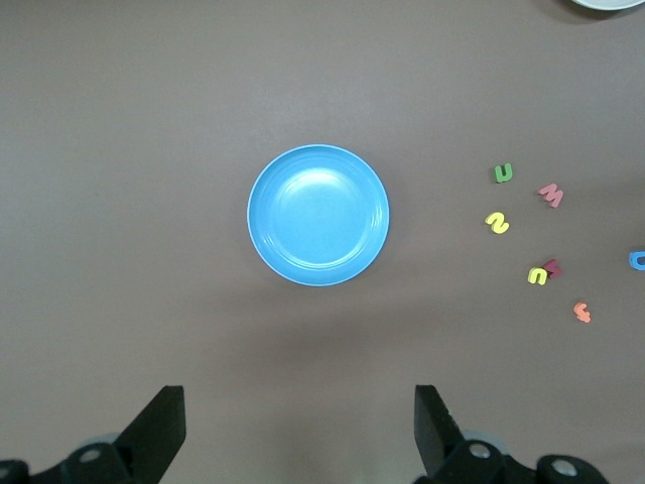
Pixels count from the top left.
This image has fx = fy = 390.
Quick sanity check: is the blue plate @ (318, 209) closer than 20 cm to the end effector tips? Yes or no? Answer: no
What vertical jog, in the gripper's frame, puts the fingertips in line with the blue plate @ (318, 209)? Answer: 8.1 cm up
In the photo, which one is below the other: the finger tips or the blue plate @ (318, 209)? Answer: the finger tips
